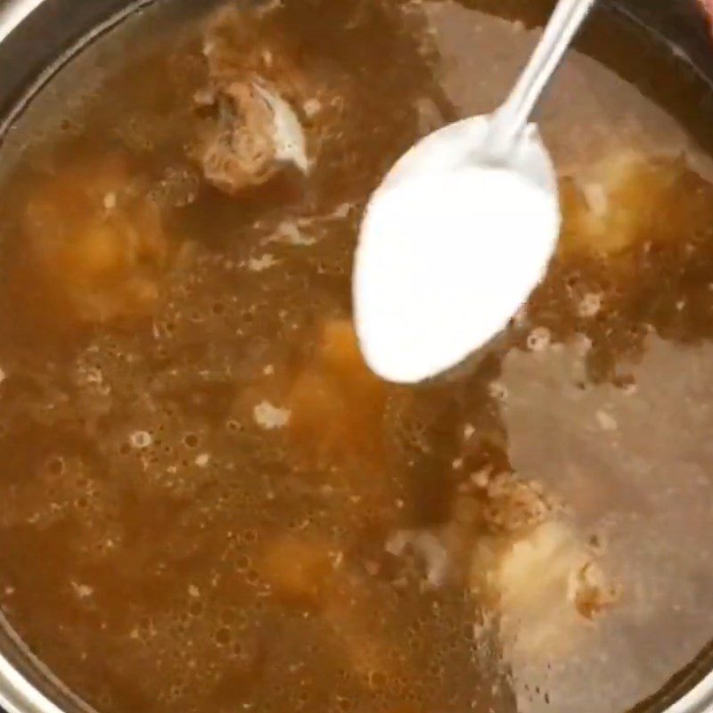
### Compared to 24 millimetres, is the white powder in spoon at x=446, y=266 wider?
yes

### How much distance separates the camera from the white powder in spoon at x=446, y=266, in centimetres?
Depth: 43.9 centimetres.

